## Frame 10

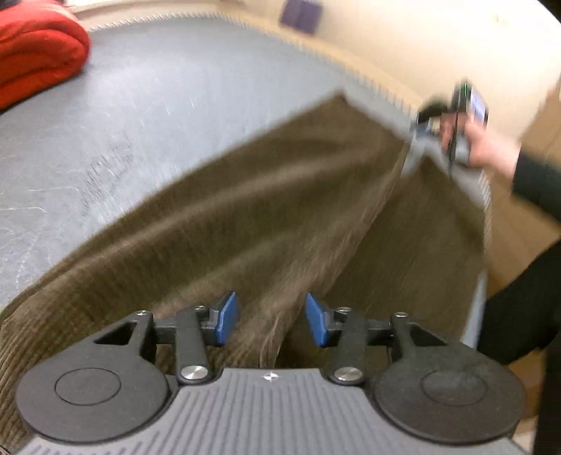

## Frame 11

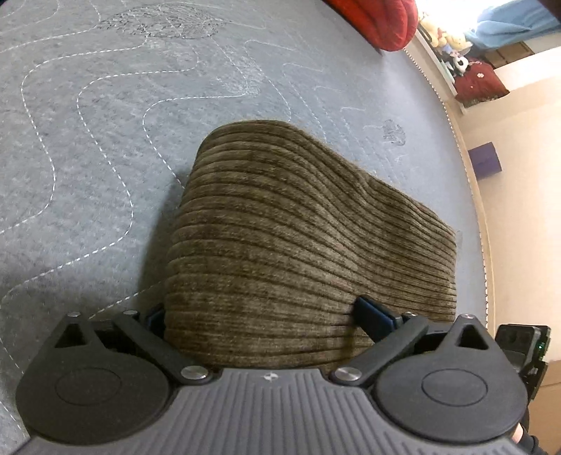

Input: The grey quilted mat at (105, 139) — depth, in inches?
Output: 4.6
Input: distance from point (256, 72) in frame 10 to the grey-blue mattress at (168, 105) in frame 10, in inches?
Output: 12.3
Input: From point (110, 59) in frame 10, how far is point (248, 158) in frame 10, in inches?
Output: 24.2
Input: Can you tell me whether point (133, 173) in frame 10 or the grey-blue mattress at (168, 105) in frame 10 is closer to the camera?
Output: point (133, 173) in frame 10
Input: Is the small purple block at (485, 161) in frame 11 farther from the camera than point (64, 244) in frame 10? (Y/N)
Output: Y
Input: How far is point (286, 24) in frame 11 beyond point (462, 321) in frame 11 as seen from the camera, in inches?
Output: 7.8
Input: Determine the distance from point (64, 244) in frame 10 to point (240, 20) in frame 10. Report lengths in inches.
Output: 54.9
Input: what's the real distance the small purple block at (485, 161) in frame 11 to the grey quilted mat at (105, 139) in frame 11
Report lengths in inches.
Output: 71.1
